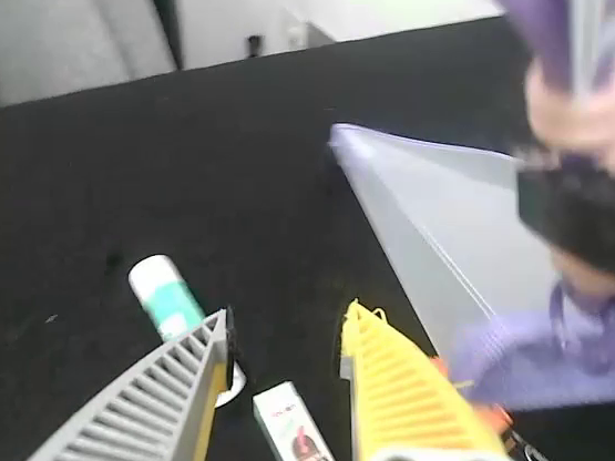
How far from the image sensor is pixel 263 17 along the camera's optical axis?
1633mm

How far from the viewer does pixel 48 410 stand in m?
0.213

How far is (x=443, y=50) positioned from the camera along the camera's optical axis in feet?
1.539

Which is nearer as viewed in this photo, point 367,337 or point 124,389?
point 124,389

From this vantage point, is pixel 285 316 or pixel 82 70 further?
pixel 82 70

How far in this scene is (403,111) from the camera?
0.394 metres

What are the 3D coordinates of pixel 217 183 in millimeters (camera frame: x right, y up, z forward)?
(-59, 31, 328)

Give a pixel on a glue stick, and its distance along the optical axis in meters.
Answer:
(163, 293), 0.232 meters

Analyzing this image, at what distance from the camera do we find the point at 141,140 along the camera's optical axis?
361 mm

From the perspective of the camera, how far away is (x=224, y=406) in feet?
0.714

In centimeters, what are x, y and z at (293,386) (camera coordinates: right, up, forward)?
(-0.6, -7.0, 22.6)

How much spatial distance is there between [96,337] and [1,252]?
0.089 m

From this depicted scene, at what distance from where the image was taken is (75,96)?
1.315 ft

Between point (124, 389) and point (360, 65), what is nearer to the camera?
point (124, 389)

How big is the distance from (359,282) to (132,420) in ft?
0.644

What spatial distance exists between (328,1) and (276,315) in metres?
1.357

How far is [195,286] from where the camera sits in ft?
0.869

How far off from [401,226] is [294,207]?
6.6 cm
